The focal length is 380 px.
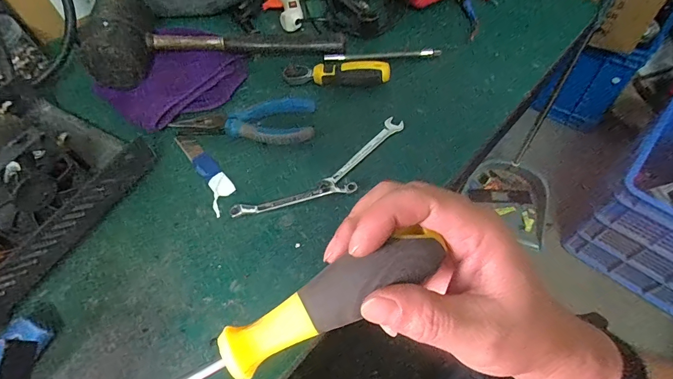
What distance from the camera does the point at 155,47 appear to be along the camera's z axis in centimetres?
44.7

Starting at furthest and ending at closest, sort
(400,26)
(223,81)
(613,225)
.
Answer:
(613,225), (400,26), (223,81)

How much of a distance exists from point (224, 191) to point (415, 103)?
22.9 cm

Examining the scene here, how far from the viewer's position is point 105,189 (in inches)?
14.56

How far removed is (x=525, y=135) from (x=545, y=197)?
0.789ft

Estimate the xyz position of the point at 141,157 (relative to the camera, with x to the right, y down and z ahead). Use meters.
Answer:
(-0.195, -0.032, 0.381)

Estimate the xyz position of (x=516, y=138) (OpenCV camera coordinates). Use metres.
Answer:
(0.569, -0.162, 1.207)

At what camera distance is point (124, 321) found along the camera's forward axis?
0.322 m

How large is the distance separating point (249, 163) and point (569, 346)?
313mm

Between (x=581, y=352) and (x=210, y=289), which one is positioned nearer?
(x=581, y=352)

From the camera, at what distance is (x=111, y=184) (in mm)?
372

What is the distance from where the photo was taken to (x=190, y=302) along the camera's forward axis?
1.065 feet

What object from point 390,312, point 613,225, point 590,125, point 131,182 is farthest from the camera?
point 590,125

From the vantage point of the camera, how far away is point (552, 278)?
135.3 cm

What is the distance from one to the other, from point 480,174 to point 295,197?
115.6cm

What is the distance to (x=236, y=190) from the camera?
1.249 feet

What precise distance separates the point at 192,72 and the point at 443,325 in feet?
1.358

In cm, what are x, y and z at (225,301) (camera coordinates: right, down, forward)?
(-9.4, 9.5, 32.4)

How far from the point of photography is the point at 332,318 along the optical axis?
0.168 meters

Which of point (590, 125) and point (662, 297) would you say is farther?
point (590, 125)

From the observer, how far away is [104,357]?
1.006ft

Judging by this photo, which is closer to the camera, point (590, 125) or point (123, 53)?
point (123, 53)

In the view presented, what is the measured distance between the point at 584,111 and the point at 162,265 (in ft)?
5.355
